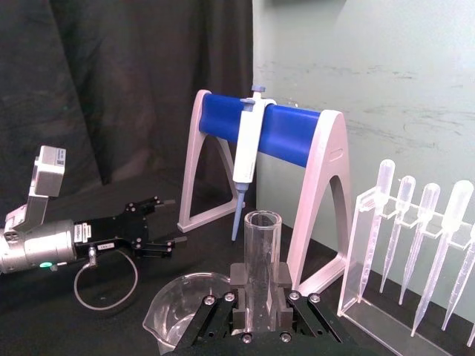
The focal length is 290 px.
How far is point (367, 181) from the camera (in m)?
0.767
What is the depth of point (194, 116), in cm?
54.2
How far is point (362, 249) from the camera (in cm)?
35.9
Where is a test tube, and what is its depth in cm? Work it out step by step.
Position in the image: (261, 305)
Edges: (246, 271), (277, 271)
Span in the image = 277 - 246 = 31 px
Actual span: about 1.5 cm
Distance from the camera = focal length * actual span / span in the image = 290 * 1.5 / 31 = 14.0 cm
